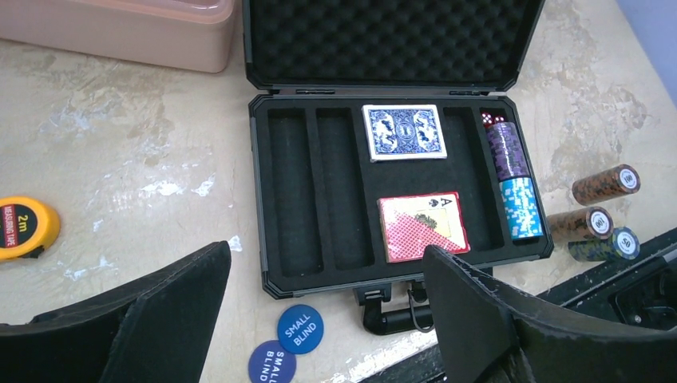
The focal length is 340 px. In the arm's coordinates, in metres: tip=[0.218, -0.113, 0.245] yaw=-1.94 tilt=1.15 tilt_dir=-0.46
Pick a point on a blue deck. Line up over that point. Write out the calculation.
Blue deck: pixel (404, 132)
Going straight down, the gripper lands at: (290, 276)
Offset right in the image ≈ 0.117 m
Offset up in the image ≈ 0.159 m
Image right, in the arm's axes = (cos(yaw), sin(yaw)) = (cos(-1.94), sin(-1.94)) = (-0.361, -0.933)
Image up, in the arm's axes = (-sin(yaw), cos(yaw)) = (0.933, -0.361)
Move = offset right · image right + offset up · image up = 0.117 · (-0.361, -0.933) + 0.159 · (0.933, -0.361) = (0.106, -0.167) m
Goal = tip + move = (0.218, -0.113) + (0.106, -0.167) = (0.324, -0.280) m
Length of the move = √(0.106² + (-0.167)²) = 0.198 m
Lined up before moving (within 0.02 m)? 0.198 ≥ 0.02, so no
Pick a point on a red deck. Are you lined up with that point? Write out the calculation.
Red deck: pixel (421, 225)
Going straight down, the gripper lands at: (290, 276)
Offset right in the image ≈ 0.131 m
Offset up in the image ≈ 0.054 m
Image right, in the arm's axes = (cos(yaw), sin(yaw)) = (cos(-1.94), sin(-1.94)) = (-0.361, -0.933)
Image up, in the arm's axes = (-sin(yaw), cos(yaw)) = (0.933, -0.361)
Move = offset right · image right + offset up · image up = 0.131 · (-0.361, -0.933) + 0.054 · (0.933, -0.361) = (0.003, -0.142) m
Goal = tip + move = (0.218, -0.113) + (0.003, -0.142) = (0.221, -0.255) m
Length of the move = √(0.003² + (-0.142)²) = 0.142 m
Lined up (within 0.02 m)? 0.142 ≥ 0.02, so no
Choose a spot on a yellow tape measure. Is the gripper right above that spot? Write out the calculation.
Yellow tape measure: pixel (25, 227)
Going straight down, the gripper lands at: (290, 276)
Offset right in the image ≈ -0.238 m
Offset up in the image ≈ 0.039 m
Image right, in the arm's axes = (cos(yaw), sin(yaw)) = (cos(-1.94), sin(-1.94)) = (-0.361, -0.933)
Image up, in the arm's axes = (-sin(yaw), cos(yaw)) = (0.933, -0.361)
Move = offset right · image right + offset up · image up = -0.238 · (-0.361, -0.933) + 0.039 · (0.933, -0.361) = (0.122, 0.208) m
Goal = tip + move = (0.218, -0.113) + (0.122, 0.208) = (0.340, 0.095) m
Length of the move = √(0.122² + 0.208²) = 0.241 m
Lined up (within 0.02 m)? 0.241 ≥ 0.02, so no
